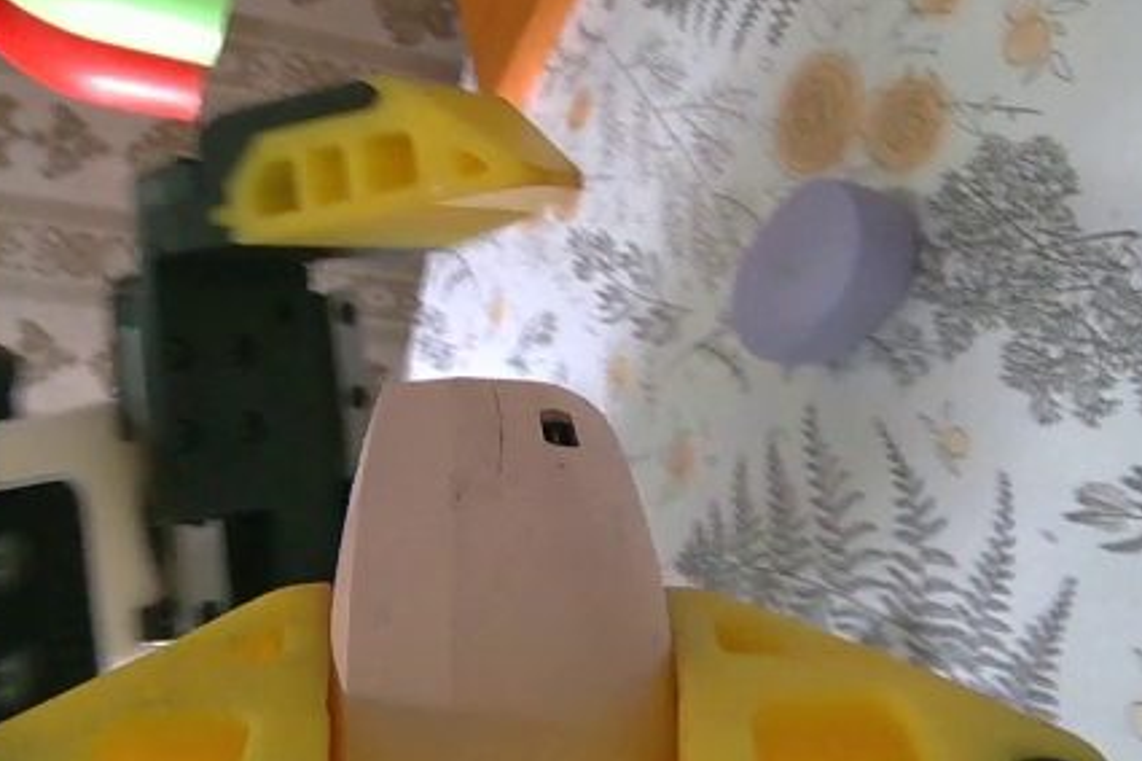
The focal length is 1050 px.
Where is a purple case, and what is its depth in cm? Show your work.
Location: (828, 272)
Opposite edges: (803, 364), (848, 181)
Size in the image = √((848 − 803)² + (364 − 181)²) = 188 px
Physical size ≈ 5.3 cm
Distance from the camera = focal length × physical size / size in the image = 1050 × 5.3 / 188 = 29.6 cm
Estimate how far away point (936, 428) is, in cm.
27.1
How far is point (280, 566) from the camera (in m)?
0.21
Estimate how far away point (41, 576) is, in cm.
16.7
